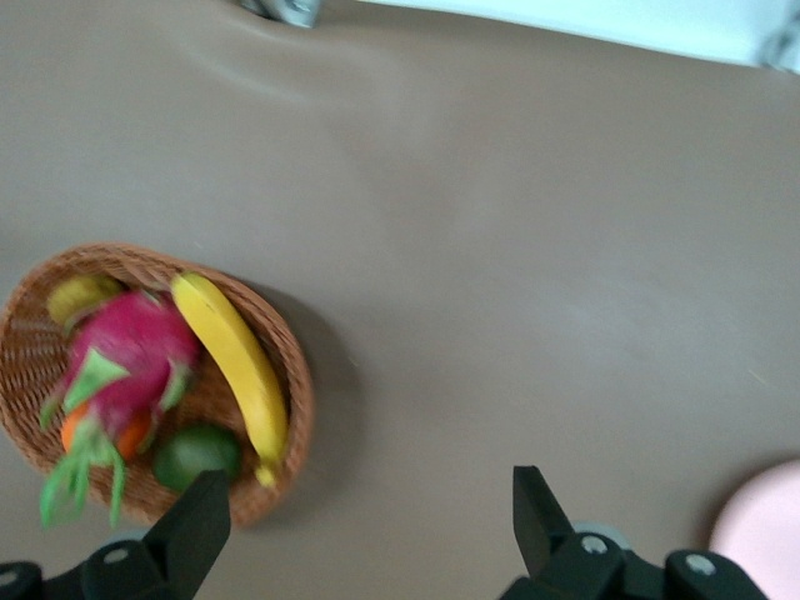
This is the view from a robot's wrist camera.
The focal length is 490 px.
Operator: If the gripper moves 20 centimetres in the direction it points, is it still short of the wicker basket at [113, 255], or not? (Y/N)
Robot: Y
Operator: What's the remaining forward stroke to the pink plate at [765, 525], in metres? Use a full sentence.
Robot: The fingertips would come level with the pink plate at [765, 525] after a forward move of 0.229 metres.
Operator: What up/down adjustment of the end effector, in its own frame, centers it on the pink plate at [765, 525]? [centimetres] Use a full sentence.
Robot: The up/down offset of the pink plate at [765, 525] from the tool axis, in the end effector's frame, is 16.1 centimetres down.
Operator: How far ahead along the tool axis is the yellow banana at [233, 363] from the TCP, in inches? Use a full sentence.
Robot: In the gripper's forward direction, the gap from the tips to the yellow banana at [233, 363] measures 10.7 inches.
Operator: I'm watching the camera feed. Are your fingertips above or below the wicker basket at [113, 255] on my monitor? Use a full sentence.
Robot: The fingertips appear below the wicker basket at [113, 255] in the shot.
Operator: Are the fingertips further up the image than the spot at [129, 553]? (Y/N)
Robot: Y.
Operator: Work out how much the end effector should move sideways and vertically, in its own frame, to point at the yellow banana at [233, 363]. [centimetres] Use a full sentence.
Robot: Aligning the claw with the yellow banana at [233, 363] in the end effector's frame takes 14.0 centimetres to the left and 2.7 centimetres down.
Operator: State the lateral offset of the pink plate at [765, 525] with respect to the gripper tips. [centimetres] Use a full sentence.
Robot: Seen from the wrist camera, the pink plate at [765, 525] is offset from the fingertips by 32.5 centimetres to the right.
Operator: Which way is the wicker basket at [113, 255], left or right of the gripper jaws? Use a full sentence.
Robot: To line up with the wicker basket at [113, 255], the gripper must shift left.
